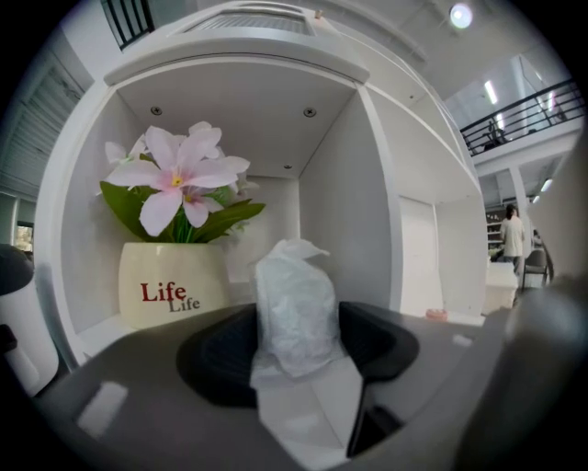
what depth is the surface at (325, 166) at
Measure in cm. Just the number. 17.5
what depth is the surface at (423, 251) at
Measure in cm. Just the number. 46.1
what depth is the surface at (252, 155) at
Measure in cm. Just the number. 21.2
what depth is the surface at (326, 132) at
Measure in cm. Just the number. 16.3
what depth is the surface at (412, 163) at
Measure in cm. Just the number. 36.5
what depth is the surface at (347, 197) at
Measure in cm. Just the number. 13.1
